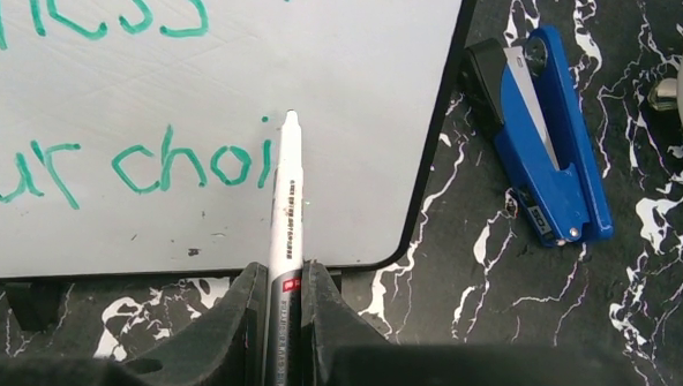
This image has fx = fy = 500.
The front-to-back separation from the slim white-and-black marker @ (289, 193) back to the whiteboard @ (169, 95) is 4.1 cm.
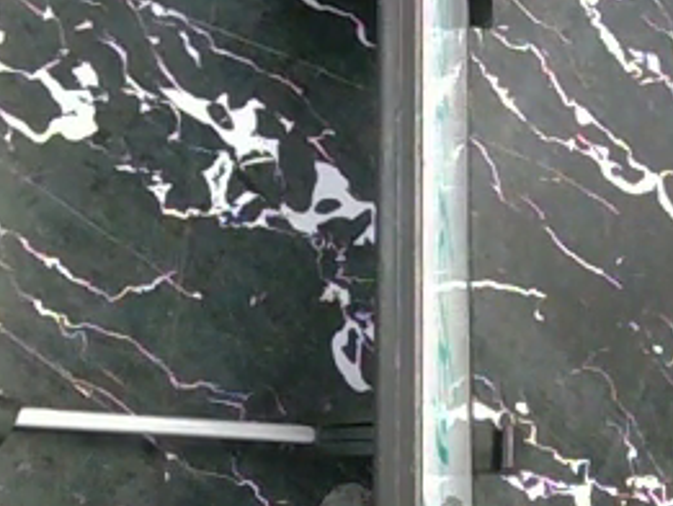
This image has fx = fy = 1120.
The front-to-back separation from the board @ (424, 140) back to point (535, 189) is 26.8 cm.
